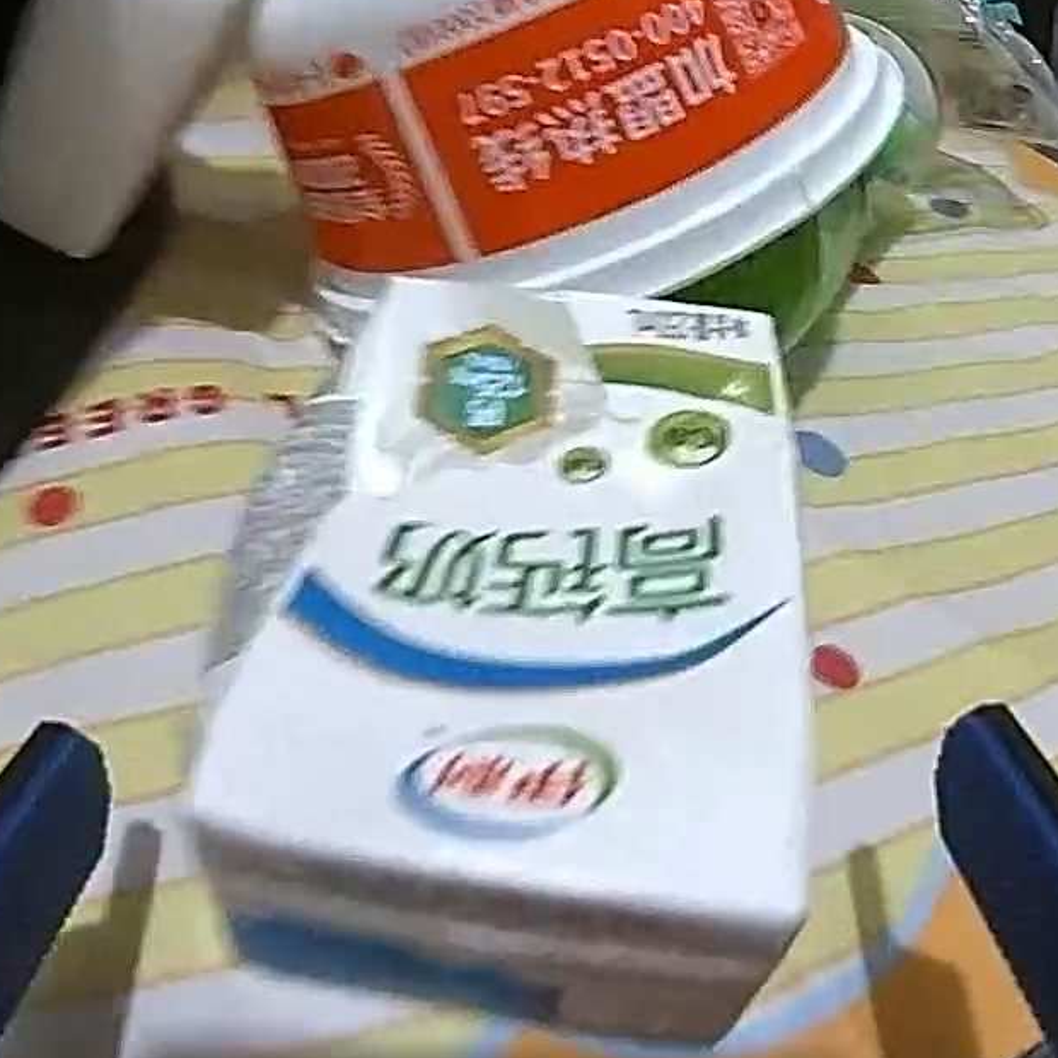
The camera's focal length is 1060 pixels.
How far apart, point to point, are the white block seen at (128,45) and the white milk carton seen at (523,640)?
A. 0.123 meters B. 0.451 meters C. 0.236 meters
A
Not the length, the width: how wide is the white milk carton seen at (523,640)?
A. 0.197 meters B. 0.040 meters C. 0.116 meters D. 0.069 meters
D
Distance of the white block seen at (128,45) from the lens?
A. 0.308 meters B. 0.166 meters
B
